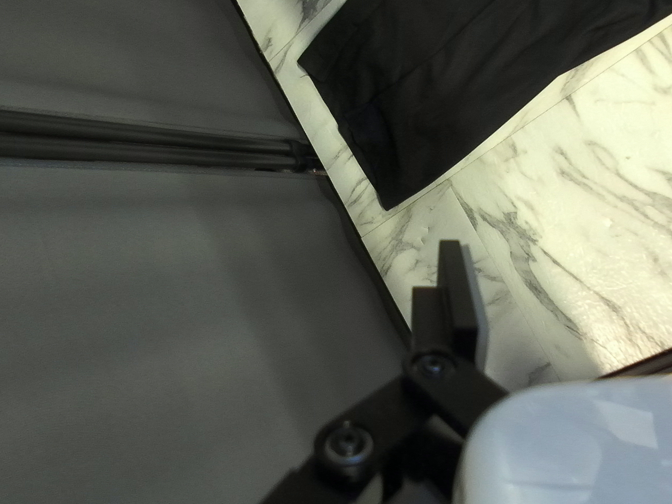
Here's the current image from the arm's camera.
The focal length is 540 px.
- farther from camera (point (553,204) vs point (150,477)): point (553,204)
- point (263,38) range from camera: 84.7 centimetres
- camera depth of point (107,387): 44.8 centimetres
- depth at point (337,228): 80.2 centimetres
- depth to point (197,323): 54.1 centimetres
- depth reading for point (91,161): 56.3 centimetres
